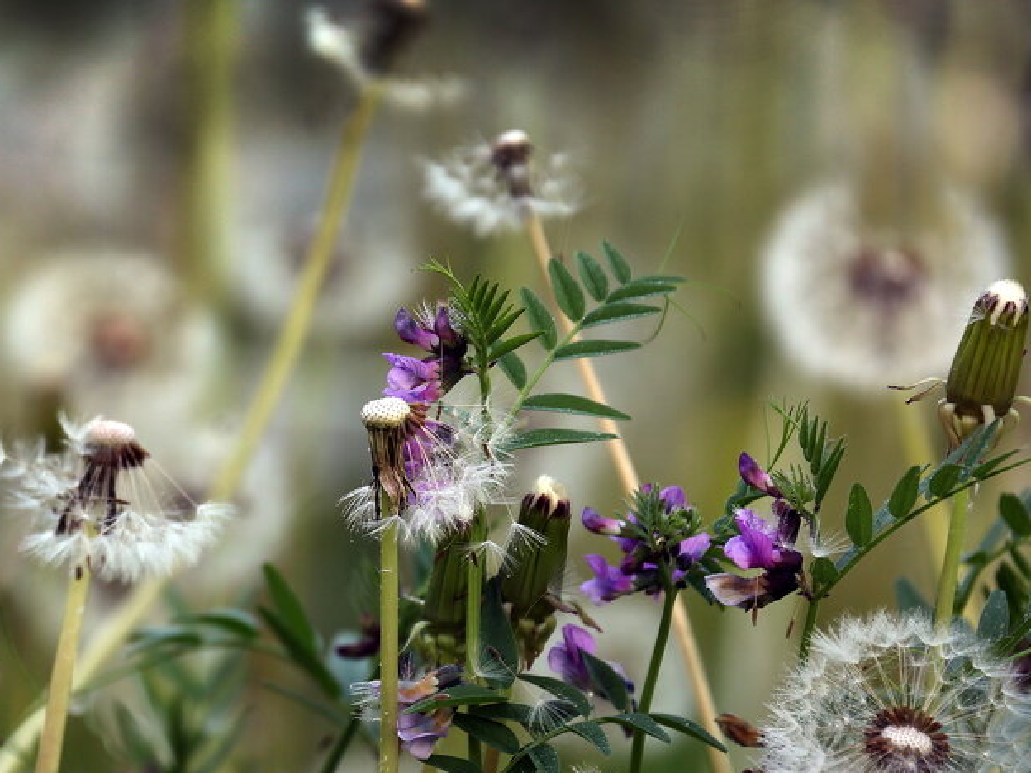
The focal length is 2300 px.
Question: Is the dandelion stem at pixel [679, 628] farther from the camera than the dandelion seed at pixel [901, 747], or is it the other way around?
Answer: dandelion stem

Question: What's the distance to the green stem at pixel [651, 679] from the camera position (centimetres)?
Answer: 36.3

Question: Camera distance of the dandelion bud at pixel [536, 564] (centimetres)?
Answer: 35.9

